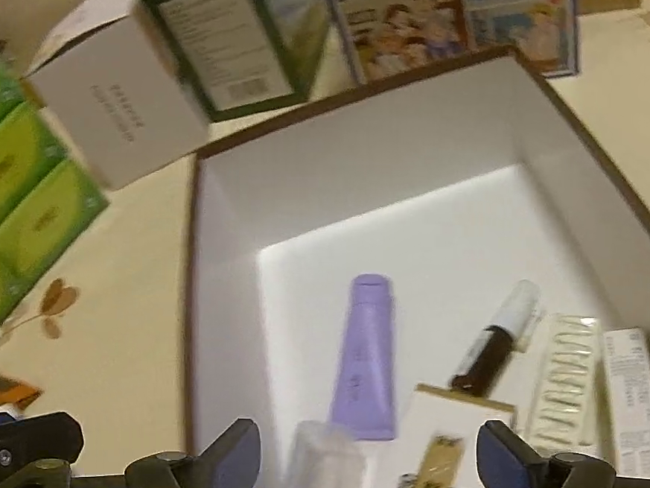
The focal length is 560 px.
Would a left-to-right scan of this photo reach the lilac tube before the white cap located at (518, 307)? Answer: Yes.
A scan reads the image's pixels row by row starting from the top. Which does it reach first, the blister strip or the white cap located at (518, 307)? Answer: The white cap.
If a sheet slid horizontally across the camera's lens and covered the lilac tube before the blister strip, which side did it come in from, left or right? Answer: Left.
